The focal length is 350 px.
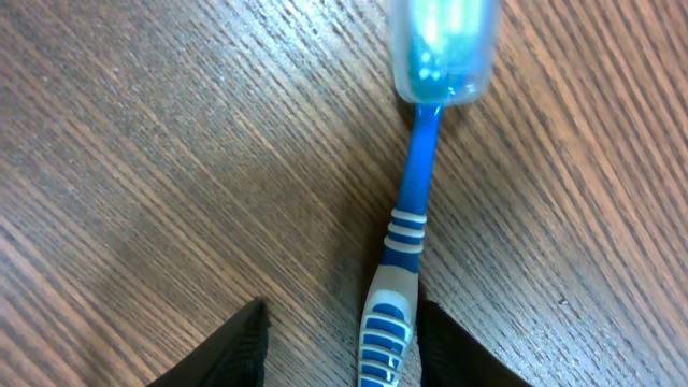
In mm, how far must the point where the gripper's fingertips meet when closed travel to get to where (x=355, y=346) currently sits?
13

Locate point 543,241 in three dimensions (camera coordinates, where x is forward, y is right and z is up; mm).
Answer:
(92, 53, -12)

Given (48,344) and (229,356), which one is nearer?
(229,356)

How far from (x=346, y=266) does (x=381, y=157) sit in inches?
1.21

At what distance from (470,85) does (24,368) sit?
15.0cm

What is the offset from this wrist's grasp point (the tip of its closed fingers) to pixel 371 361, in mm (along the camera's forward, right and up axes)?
(1, 8, -13)

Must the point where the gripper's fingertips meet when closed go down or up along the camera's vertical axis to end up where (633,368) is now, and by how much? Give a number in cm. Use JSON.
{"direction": "down", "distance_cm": 1.7}

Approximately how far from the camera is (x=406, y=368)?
103 millimetres

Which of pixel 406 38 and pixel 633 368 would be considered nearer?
pixel 406 38

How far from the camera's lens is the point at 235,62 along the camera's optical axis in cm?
8.3

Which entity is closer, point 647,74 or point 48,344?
point 647,74

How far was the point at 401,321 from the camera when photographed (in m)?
0.089

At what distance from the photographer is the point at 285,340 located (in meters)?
0.101

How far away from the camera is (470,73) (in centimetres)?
7.7

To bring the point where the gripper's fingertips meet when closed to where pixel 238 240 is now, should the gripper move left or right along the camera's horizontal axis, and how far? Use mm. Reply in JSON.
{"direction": "left", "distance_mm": 28}

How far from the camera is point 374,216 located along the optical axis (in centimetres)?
9.1

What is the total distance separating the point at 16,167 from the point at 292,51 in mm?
78

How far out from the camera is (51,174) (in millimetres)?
90

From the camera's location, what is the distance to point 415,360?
0.102m

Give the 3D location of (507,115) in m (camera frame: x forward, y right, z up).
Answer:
(0.085, 0.040, 0.019)

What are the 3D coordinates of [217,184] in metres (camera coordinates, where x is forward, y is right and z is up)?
(0.090, -0.033, 0.003)

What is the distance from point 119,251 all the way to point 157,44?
0.182ft

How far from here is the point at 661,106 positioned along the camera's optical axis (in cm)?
8.4

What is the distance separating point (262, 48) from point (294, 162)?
2.8 centimetres

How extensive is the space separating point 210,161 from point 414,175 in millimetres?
51
